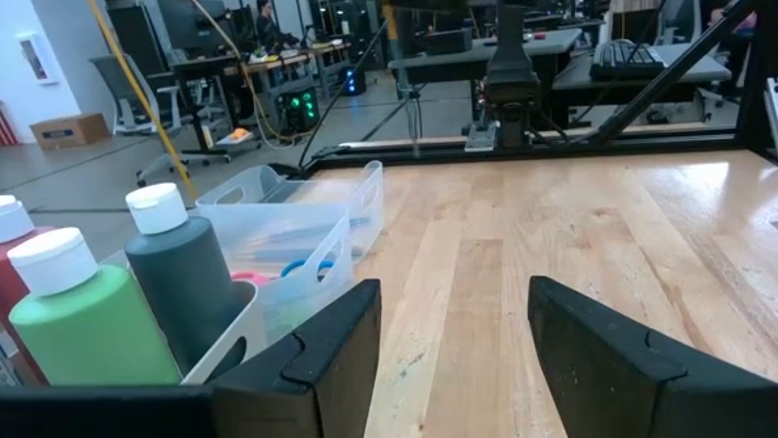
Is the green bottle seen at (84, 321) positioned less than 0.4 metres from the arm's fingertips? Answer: yep
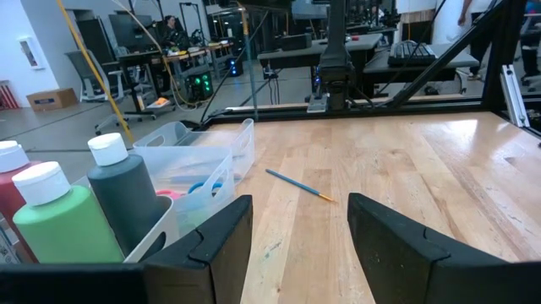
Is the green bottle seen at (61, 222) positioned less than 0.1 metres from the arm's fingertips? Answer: nope
